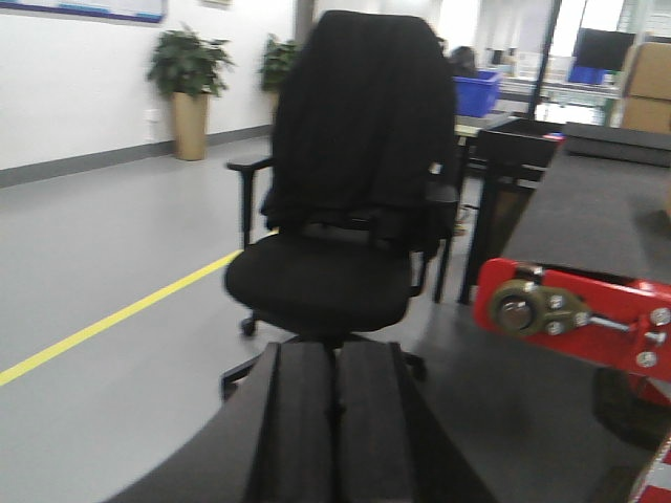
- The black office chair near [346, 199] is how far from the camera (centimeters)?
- 158.4 centimeters.
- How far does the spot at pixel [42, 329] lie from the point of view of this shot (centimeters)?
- 188.6 centimeters.
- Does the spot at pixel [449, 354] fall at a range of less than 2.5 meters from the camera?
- Yes.
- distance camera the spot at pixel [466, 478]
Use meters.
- 0.075 meters.
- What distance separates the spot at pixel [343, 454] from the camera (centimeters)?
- 8.0 centimeters.
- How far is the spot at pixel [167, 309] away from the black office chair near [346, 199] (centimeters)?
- 93.0 centimeters.
